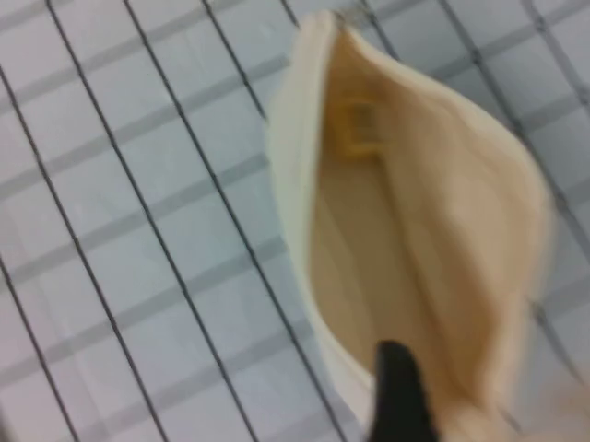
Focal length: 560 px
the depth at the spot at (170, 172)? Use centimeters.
33.4
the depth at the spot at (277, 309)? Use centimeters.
32.3
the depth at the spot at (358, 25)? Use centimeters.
34.6
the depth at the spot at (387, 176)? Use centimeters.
32.0
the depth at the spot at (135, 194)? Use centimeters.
33.2
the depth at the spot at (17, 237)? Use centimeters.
32.9
